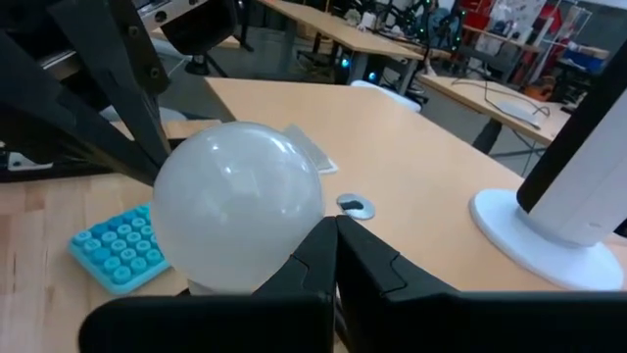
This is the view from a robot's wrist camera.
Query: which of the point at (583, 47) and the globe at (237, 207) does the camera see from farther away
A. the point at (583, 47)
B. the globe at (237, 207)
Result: A. the point at (583, 47)
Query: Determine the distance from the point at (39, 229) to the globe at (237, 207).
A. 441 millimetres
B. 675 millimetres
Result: A. 441 millimetres
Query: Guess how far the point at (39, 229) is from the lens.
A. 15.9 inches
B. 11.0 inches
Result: A. 15.9 inches
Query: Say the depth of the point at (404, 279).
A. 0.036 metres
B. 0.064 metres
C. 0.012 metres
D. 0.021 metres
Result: B. 0.064 metres
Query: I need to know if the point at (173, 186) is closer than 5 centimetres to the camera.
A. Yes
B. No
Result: B. No
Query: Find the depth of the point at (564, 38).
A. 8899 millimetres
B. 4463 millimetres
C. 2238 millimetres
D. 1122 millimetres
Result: B. 4463 millimetres
